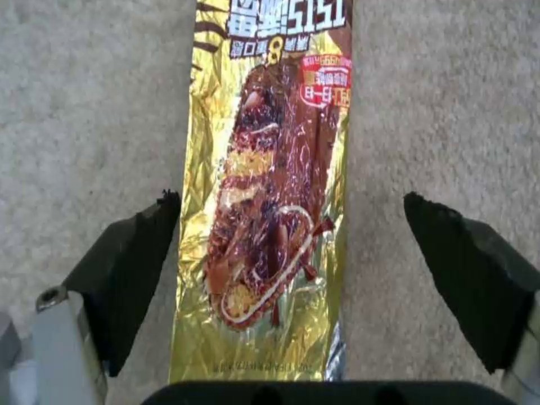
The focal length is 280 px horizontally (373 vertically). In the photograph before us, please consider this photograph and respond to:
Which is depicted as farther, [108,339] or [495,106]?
[495,106]

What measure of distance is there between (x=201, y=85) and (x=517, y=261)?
0.393 ft

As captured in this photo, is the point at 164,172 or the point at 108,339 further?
the point at 164,172

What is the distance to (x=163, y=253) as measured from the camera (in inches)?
4.32

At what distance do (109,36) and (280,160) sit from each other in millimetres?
88

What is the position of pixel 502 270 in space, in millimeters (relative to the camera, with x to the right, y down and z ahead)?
(64, 14, 75)

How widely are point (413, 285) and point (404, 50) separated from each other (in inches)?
3.43

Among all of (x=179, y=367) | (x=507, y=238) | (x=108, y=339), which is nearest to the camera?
(x=108, y=339)

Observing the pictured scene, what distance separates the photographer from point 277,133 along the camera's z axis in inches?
4.65

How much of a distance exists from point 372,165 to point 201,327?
0.09 m

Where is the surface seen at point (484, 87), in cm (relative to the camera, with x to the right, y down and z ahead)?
(11.0, -4.5, 13.9)

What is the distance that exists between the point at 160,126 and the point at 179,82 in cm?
1.7

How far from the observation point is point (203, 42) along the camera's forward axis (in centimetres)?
12.0

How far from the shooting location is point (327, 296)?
11.3 centimetres

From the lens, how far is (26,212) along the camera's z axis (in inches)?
4.45

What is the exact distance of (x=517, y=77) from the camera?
0.14 meters

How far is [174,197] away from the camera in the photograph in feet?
0.39

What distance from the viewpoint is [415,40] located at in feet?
0.45

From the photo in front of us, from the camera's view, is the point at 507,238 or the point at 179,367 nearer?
the point at 179,367

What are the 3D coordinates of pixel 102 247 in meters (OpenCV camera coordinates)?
(-0.051, 0.010, 0.083)

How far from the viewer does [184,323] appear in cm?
10.8

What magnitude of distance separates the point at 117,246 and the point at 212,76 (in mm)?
66

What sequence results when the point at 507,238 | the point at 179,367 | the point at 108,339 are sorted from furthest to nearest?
the point at 507,238 > the point at 179,367 > the point at 108,339
